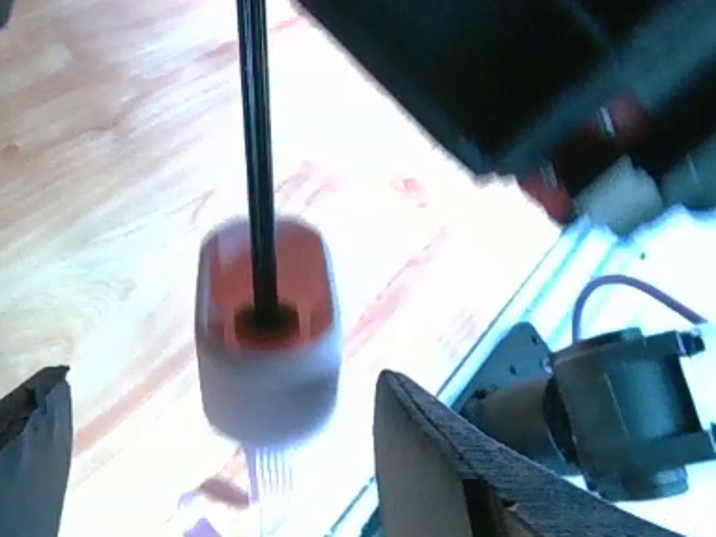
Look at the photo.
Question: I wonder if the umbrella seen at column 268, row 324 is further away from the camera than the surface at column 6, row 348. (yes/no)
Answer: No.

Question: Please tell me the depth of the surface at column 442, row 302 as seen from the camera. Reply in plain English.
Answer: Looking through the camera, the surface at column 442, row 302 is about 56.7 centimetres away.

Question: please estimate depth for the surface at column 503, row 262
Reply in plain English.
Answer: Along the camera's viewing axis, the surface at column 503, row 262 is 63.3 centimetres out.

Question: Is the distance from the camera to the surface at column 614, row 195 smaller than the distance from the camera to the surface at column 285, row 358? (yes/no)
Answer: Yes.

